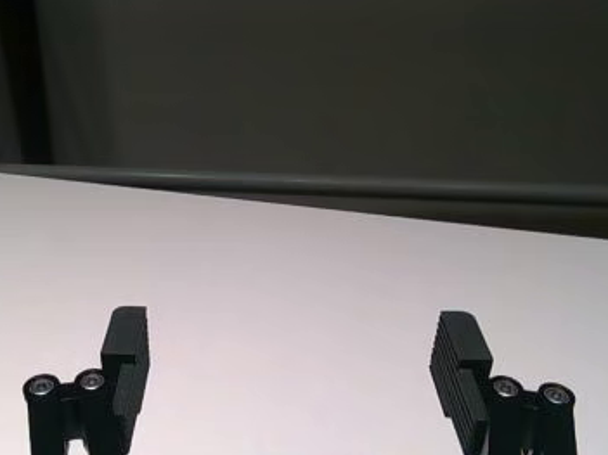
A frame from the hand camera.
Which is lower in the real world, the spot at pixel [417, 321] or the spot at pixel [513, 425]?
It's the spot at pixel [417, 321].

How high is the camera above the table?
The camera is at 0.219 m.

